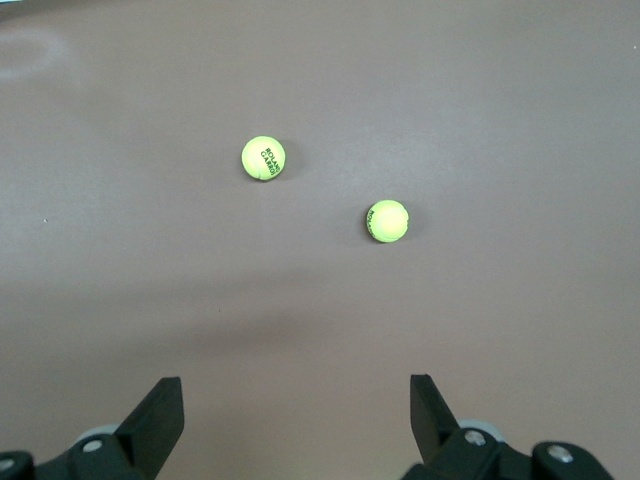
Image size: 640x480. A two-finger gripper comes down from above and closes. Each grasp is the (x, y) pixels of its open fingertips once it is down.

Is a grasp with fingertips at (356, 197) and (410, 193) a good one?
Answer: No

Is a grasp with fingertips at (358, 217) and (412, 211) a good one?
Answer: Yes

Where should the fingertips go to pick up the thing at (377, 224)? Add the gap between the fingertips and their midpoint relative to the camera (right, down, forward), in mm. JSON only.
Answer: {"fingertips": [[377, 246], [394, 194]], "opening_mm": 87, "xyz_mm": [102, -33, 624]}

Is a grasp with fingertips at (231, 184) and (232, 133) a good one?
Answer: No

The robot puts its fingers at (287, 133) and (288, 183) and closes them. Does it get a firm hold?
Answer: No

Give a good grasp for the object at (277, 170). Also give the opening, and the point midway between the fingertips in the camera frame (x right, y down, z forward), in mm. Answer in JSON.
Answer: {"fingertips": [[249, 181], [280, 136]], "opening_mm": 88, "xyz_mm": [-93, -134, 625]}

